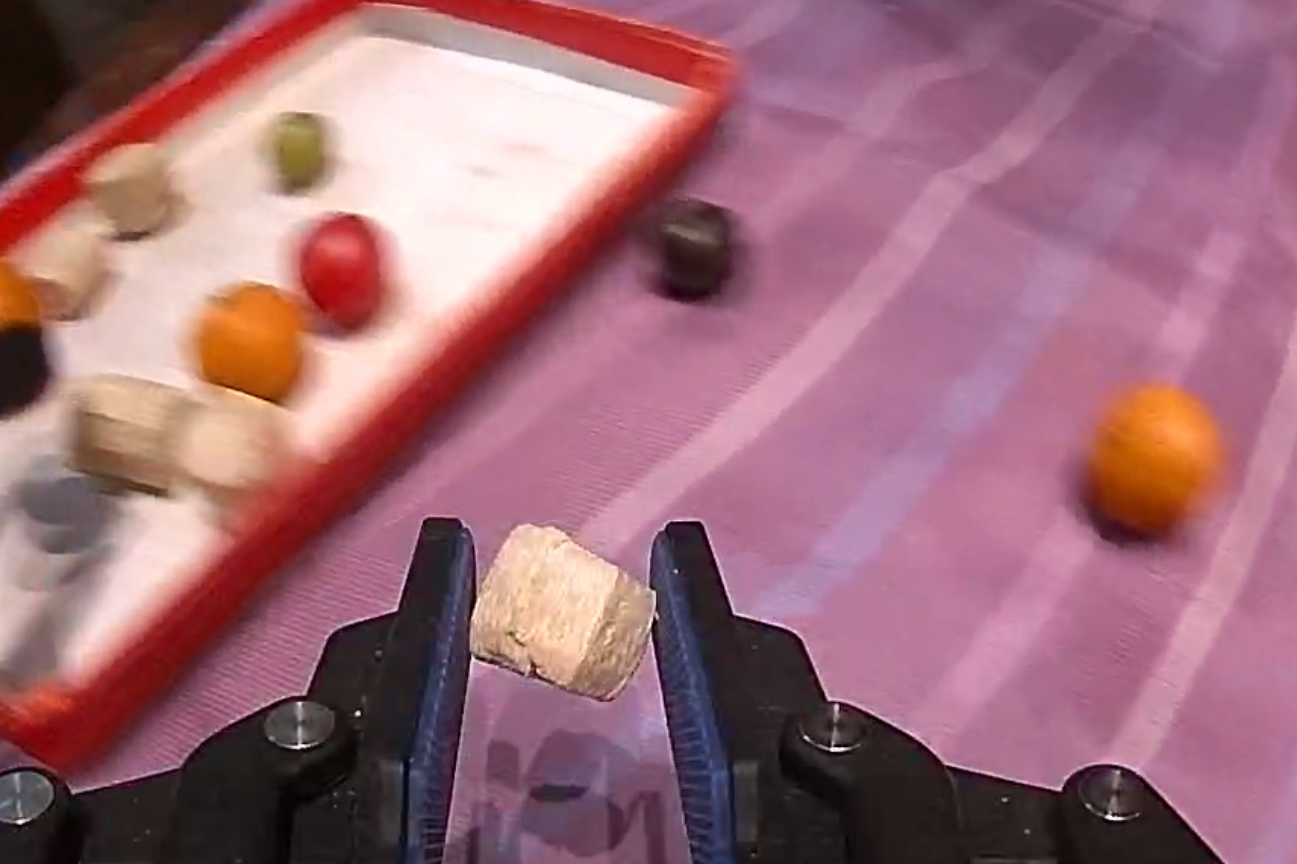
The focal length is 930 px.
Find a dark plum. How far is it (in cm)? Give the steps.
Location: (693, 246)
Edge pixels: (695, 199), (695, 297)
Size in pixels = 297 - 199 = 98 px
Real size ≈ 2.8 cm
Distance = focal length · real size / size in pixels = 930 · 2.8 / 98 = 26.6 cm
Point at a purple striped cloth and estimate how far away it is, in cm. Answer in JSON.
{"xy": [1096, 167], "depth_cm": 28.3}
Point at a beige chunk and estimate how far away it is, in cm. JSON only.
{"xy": [562, 611], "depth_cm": 11.6}
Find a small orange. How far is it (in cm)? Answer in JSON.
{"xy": [1153, 455], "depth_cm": 17.4}
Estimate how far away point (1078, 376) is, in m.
0.22
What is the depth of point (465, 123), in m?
0.35
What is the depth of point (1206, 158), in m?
0.28
